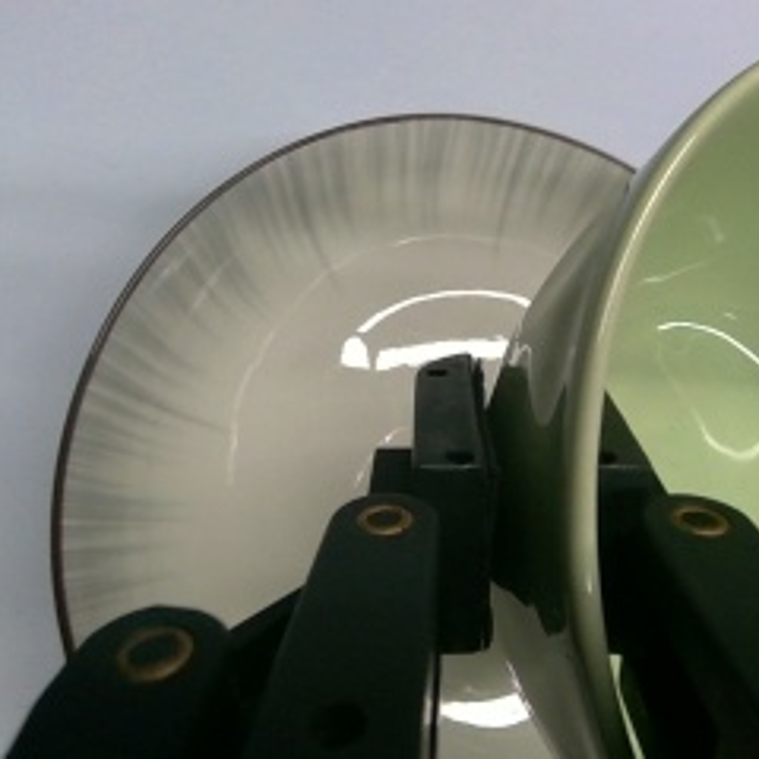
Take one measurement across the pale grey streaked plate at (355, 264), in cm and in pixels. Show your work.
True span: about 14.0 cm
Edge pixels: (57, 597), (500, 124)
Apparent span = sqrt((500 - 57)^2 + (597 - 124)^2) = 648 px
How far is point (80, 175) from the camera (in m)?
0.166
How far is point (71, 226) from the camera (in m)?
0.162
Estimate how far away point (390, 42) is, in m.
0.201
